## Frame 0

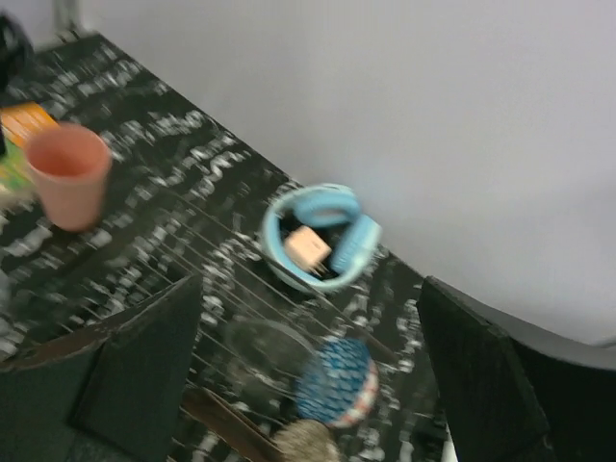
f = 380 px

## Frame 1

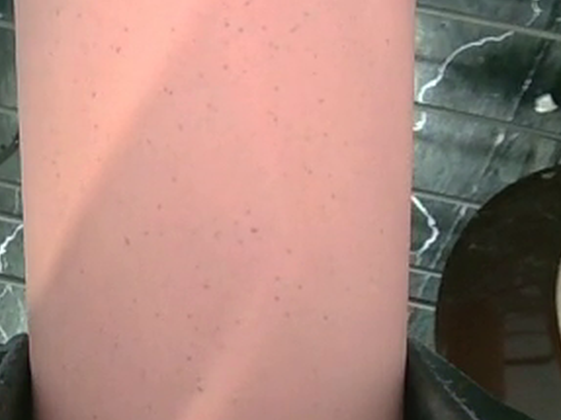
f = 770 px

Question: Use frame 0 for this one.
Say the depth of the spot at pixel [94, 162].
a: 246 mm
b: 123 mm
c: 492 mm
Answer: c

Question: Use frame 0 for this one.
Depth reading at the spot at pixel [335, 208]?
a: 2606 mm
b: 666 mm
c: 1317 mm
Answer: b

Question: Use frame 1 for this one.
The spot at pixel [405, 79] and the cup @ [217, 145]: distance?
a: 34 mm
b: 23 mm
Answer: a

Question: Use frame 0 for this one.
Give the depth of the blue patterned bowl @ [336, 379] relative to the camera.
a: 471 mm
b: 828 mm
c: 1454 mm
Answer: a

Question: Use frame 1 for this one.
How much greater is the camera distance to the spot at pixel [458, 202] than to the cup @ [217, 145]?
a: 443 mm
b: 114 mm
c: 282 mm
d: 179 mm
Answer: d

